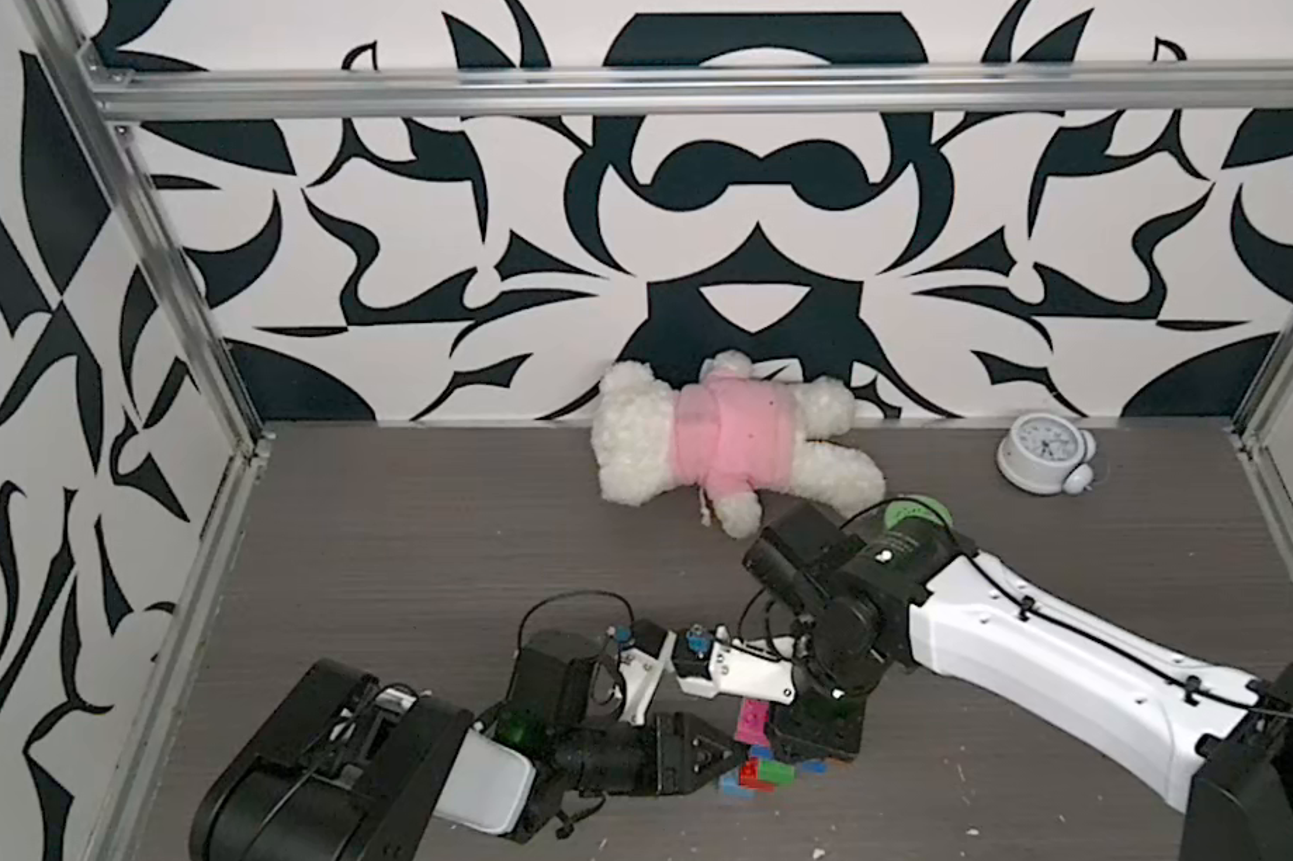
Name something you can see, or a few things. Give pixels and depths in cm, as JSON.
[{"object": "white small alarm clock", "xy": [1047, 452], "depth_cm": 116.0}, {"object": "white plush toy pink shirt", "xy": [730, 433], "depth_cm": 109.8}]
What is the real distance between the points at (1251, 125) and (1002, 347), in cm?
32.3
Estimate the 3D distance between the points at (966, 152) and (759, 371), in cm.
32.5
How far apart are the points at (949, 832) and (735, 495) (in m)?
0.399
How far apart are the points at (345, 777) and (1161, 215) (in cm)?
94.1
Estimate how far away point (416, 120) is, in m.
0.985
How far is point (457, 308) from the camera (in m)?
1.146
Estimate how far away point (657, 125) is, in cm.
100.0
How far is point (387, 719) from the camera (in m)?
0.591
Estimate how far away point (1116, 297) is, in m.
1.147
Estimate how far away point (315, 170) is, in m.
1.024
